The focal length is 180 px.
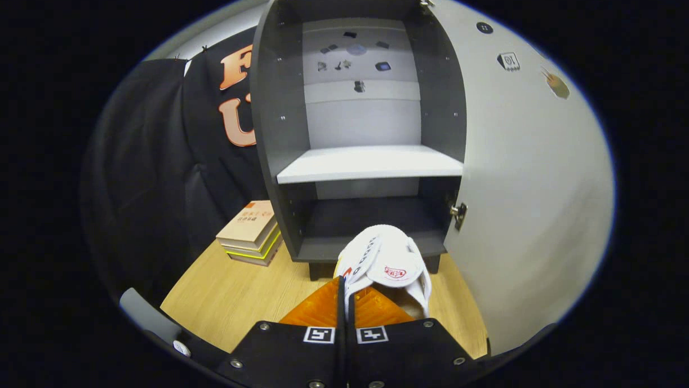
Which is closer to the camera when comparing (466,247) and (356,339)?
(356,339)

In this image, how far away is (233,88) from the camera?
1.979 feet

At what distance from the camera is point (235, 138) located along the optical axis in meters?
0.73

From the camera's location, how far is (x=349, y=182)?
1.786 ft

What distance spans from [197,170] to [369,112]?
0.93 metres

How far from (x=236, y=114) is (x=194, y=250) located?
0.84 meters

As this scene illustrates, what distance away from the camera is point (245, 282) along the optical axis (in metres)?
0.39

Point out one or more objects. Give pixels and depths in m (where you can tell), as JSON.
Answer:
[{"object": "white shelf", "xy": [370, 162], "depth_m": 0.335}, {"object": "shoe cabinet", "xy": [353, 104], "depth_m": 0.476}, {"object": "door", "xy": [533, 189]}]

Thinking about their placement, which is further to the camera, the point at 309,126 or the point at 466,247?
the point at 309,126

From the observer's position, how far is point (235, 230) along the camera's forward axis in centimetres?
47.7

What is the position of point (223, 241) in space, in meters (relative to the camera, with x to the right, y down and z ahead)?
(-0.366, 0.157, 0.453)

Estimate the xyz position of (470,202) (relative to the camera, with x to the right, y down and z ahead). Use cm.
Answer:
(20.7, 1.4, 25.2)

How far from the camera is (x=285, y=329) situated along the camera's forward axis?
0.197 ft

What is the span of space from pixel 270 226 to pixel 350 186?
274 mm

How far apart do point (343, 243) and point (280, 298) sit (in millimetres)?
218

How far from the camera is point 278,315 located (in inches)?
11.68

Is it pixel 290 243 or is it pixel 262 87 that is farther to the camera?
pixel 290 243

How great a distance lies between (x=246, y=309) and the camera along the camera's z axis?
306 mm
